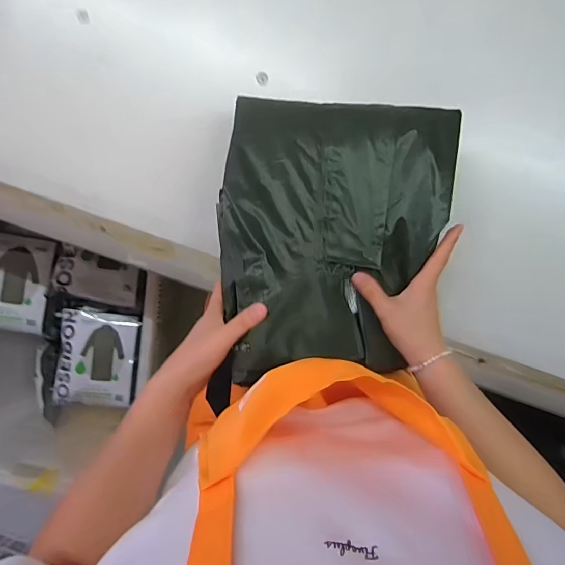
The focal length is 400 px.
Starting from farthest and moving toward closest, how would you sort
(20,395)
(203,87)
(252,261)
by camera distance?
1. (20,395)
2. (203,87)
3. (252,261)

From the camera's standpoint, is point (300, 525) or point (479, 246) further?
point (479, 246)

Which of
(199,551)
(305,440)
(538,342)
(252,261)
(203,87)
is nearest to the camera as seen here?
(199,551)

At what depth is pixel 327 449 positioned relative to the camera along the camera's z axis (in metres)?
0.283

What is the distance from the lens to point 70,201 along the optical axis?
1.755 ft

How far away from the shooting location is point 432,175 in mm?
420

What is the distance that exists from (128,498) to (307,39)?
61.0cm

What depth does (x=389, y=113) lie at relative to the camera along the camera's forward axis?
16.73 inches

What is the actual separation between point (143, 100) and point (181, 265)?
223 millimetres

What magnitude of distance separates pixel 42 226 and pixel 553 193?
98.0 cm

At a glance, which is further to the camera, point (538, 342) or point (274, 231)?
point (538, 342)

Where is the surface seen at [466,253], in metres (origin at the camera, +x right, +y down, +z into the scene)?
(0.514, -0.082, 1.119)

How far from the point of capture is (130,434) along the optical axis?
1.170 feet

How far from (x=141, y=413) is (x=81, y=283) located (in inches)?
31.83

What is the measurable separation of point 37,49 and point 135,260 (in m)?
0.295

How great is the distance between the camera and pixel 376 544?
21.4cm

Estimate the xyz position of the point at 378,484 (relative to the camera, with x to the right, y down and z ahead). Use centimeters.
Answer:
(6.0, 12.6, 24.9)

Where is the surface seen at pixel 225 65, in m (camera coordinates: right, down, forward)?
(-0.079, -0.301, 0.555)

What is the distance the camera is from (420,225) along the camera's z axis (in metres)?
0.423

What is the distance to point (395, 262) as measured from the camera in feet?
1.448

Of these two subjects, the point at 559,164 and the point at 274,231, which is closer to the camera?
the point at 274,231

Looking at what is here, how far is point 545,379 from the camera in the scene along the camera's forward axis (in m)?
0.543

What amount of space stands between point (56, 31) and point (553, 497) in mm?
746
